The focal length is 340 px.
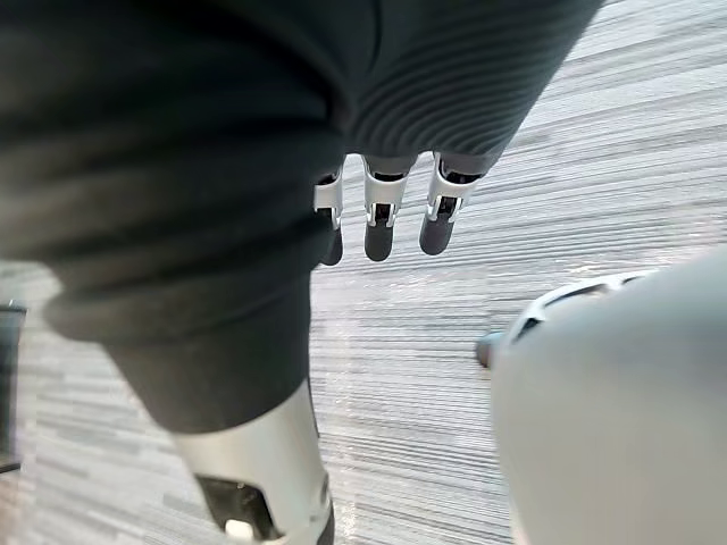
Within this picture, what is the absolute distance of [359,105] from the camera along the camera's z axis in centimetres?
7.0

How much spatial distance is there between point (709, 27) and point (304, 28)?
0.716m

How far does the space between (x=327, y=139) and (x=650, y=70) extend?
0.654 meters

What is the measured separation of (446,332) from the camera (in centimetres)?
56.2

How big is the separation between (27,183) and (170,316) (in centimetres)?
2.4

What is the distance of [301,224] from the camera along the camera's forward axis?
0.201 feet

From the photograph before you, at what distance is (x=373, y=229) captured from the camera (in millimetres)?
179

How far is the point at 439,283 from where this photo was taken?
1.885 feet

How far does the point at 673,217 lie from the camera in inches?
17.69

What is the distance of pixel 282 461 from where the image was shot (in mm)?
64

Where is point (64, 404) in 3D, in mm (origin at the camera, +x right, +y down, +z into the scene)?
(-930, 376, 1071)

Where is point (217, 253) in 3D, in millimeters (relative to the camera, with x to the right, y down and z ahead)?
(-20, -5, 50)

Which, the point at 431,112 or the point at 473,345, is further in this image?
the point at 473,345

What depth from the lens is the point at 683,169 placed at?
44.9 centimetres

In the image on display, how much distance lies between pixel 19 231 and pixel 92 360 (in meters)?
1.247

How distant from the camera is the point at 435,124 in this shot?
0.279 ft

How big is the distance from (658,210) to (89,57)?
0.611m

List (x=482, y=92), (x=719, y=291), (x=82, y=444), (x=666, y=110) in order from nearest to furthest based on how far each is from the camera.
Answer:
(x=482, y=92) < (x=719, y=291) < (x=666, y=110) < (x=82, y=444)

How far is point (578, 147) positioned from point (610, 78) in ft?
0.352

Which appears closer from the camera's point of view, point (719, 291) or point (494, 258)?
point (719, 291)

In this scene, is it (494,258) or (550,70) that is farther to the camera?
(494,258)

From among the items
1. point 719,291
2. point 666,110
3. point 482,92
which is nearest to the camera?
point 482,92

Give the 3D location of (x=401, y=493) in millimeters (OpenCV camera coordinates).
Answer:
(76, 346, 571)
